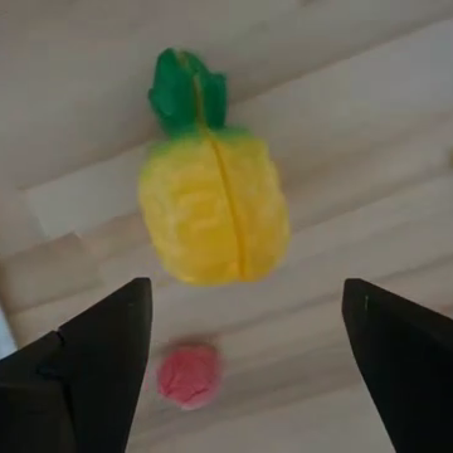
Judged by actual dimensions rather than image size, the smaller of the toy pineapple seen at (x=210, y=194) and the red ball is the red ball.
The red ball seen at (x=190, y=365) reaches the toy pineapple seen at (x=210, y=194) after moving, by the camera's directions, 0.009 metres right, 0.070 metres up and 0.056 metres back.
